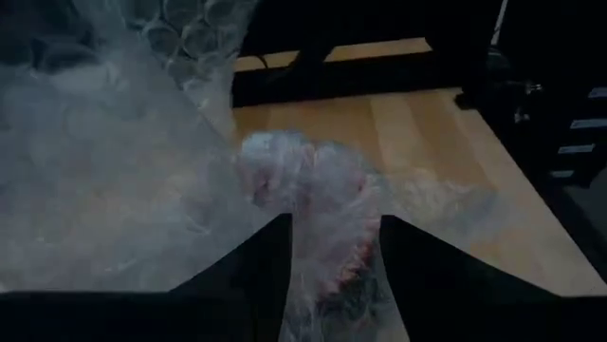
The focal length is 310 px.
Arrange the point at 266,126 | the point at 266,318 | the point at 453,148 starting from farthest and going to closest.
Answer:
1. the point at 266,126
2. the point at 453,148
3. the point at 266,318

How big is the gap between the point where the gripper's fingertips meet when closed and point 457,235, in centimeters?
16.7

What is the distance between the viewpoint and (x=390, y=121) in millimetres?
359

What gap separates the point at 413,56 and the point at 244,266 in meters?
0.442

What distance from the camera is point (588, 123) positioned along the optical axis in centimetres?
40.6

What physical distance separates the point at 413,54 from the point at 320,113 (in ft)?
0.555

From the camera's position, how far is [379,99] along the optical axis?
0.397 m

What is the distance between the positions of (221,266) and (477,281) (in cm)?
5.3

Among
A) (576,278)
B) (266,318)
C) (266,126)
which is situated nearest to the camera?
(266,318)

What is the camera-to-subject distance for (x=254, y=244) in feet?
0.256

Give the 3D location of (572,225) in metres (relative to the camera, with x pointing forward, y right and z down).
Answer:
(0.226, 0.199, 0.039)

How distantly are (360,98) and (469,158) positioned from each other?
163mm

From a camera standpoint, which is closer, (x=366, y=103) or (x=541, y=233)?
(x=541, y=233)

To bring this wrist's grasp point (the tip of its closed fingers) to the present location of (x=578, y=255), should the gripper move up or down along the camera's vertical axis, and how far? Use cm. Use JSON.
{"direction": "down", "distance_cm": 3.7}

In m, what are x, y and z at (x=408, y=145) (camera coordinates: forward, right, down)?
(0.322, 0.107, -0.029)

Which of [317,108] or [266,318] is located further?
[317,108]

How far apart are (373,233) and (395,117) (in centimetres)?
25.4

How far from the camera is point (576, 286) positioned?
195 millimetres

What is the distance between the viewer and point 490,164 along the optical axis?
11.25 inches

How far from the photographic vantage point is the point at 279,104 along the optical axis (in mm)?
424

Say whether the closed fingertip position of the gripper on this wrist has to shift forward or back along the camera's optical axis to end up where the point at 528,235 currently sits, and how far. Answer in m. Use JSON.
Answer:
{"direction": "forward", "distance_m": 0.117}

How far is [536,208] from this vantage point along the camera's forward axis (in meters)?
0.243

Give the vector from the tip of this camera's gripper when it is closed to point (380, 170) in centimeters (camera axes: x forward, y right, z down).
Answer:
(19.0, 6.3, -2.2)

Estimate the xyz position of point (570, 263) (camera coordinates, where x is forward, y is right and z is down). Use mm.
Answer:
(207, 180, 61)

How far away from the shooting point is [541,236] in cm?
22.4

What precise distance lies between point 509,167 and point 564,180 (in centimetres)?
29.0

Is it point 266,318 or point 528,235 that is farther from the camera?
point 528,235
